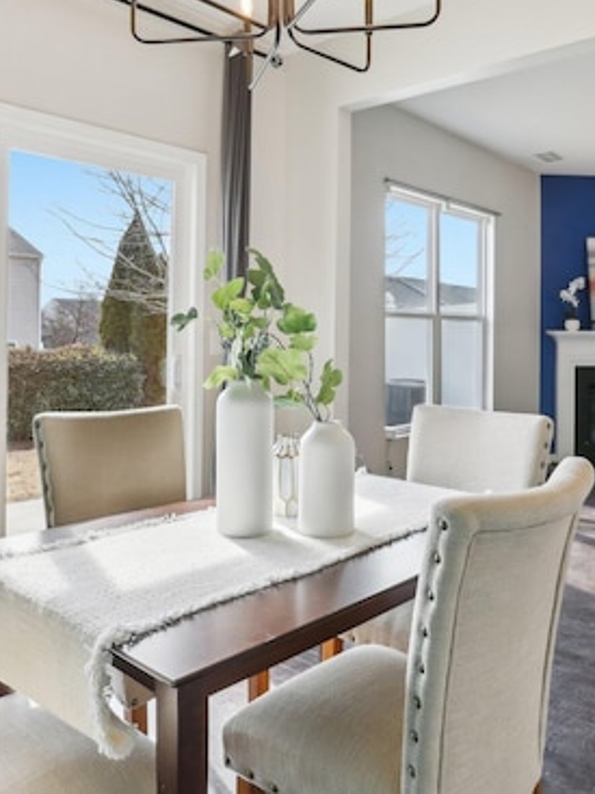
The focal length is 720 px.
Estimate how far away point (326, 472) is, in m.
1.73
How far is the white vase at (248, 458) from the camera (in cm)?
172.9
